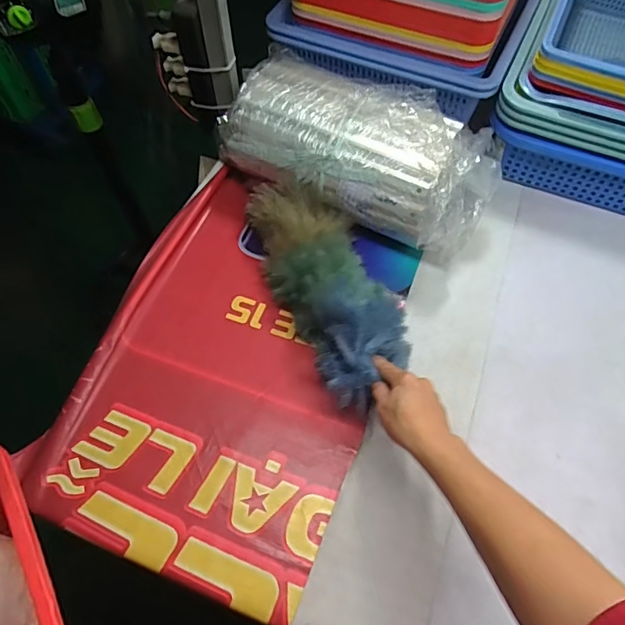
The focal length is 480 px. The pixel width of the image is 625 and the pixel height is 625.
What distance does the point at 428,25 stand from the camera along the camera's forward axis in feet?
2.226

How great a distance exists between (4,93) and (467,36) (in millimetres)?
1700

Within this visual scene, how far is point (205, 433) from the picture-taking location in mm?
576

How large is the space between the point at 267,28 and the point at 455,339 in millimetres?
554

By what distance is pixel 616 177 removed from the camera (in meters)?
0.694

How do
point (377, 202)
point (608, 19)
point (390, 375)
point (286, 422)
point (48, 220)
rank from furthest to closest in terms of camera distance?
1. point (48, 220)
2. point (608, 19)
3. point (377, 202)
4. point (286, 422)
5. point (390, 375)

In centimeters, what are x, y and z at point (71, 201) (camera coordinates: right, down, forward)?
(-100.3, -46.2, 201.1)

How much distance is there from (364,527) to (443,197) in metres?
0.403

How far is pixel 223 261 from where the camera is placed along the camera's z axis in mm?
703

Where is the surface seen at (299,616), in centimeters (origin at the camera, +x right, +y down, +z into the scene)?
(-1.3, 30.5, 48.4)

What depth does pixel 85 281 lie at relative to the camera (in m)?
2.108

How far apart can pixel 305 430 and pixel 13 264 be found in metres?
1.836

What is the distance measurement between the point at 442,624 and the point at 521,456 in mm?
206

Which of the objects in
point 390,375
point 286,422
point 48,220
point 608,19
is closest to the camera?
point 390,375

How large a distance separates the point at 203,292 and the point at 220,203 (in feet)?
0.490

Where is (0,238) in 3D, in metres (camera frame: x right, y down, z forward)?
(-1.218, -0.291, 1.886)

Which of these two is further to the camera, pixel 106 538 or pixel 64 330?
pixel 64 330

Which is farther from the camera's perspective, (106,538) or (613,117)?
(613,117)

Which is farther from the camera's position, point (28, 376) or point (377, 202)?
point (28, 376)

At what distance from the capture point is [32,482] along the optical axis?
0.551 metres

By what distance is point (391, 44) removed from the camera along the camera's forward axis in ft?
2.372

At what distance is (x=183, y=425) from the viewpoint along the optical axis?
58.1cm

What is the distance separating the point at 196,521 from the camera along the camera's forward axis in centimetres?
52.9
